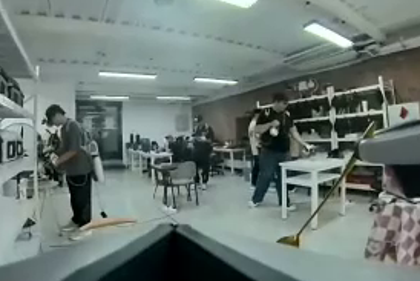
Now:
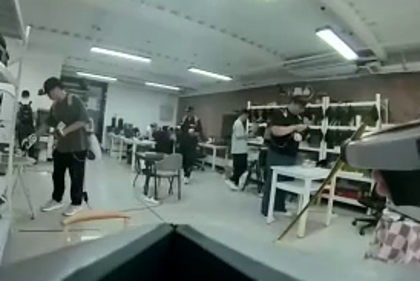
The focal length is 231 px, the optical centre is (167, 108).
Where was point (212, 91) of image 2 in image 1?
[222, 96]
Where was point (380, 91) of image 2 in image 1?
[383, 73]
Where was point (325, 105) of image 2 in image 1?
[331, 95]
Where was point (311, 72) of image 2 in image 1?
[313, 65]
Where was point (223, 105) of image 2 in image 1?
[234, 108]
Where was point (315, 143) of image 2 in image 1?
[325, 134]
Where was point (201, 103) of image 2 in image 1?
[213, 109]
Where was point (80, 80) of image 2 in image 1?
[94, 103]
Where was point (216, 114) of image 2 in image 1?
[229, 118]
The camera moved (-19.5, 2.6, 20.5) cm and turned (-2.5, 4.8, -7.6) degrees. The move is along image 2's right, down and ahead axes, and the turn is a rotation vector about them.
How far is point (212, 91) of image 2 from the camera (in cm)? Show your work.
In image 1: (222, 96)
Lens distortion: small
With the camera's turn undone = (222, 96) rotated by (2.5, -4.8, 7.6) degrees = (204, 92)
Parallax in x = 204 - 212 = -8 px, too small to triangulate
Depth by eye ≈ 521.0 cm
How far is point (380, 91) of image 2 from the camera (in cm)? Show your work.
In image 1: (383, 73)
Lens distortion: too large to triangulate
Depth by eye ≈ 328.3 cm
